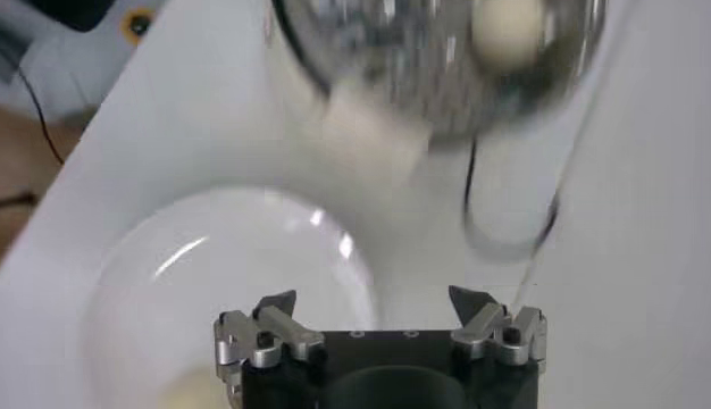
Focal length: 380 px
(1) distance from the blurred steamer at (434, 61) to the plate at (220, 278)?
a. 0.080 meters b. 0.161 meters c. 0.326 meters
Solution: c.
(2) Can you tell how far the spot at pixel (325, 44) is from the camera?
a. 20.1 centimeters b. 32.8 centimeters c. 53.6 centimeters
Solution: b.
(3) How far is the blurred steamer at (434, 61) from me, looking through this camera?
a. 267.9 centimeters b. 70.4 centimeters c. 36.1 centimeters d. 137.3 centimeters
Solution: c.
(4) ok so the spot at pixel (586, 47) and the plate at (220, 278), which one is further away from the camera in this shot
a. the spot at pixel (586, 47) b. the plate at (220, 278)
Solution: b.
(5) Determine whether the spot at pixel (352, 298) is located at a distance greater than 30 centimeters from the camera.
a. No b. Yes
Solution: b.
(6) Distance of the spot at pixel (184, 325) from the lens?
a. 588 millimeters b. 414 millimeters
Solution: b.
